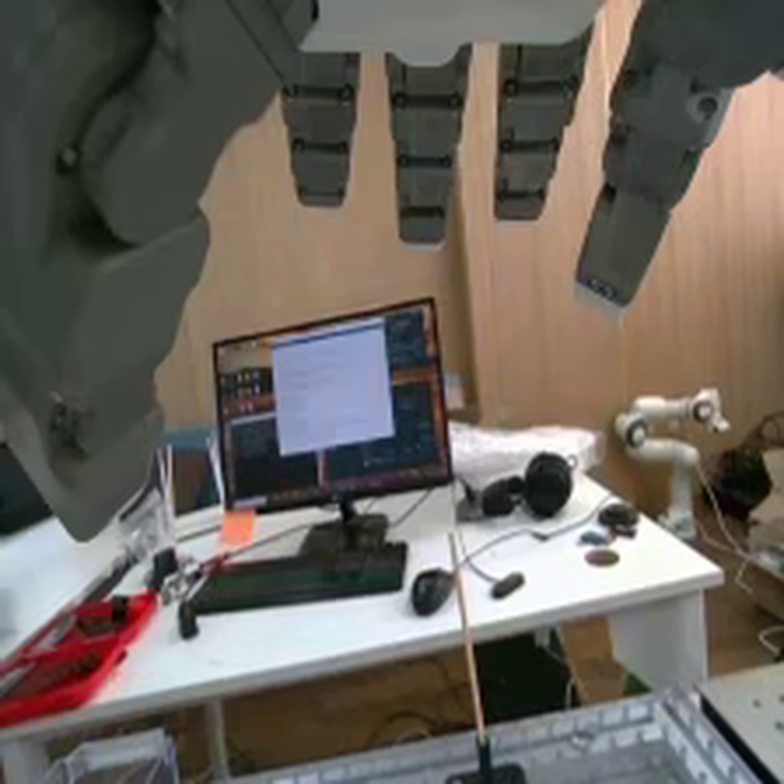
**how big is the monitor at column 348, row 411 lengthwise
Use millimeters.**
536mm

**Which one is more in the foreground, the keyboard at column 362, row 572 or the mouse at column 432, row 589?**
the mouse

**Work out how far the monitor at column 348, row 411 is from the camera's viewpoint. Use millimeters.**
1105mm

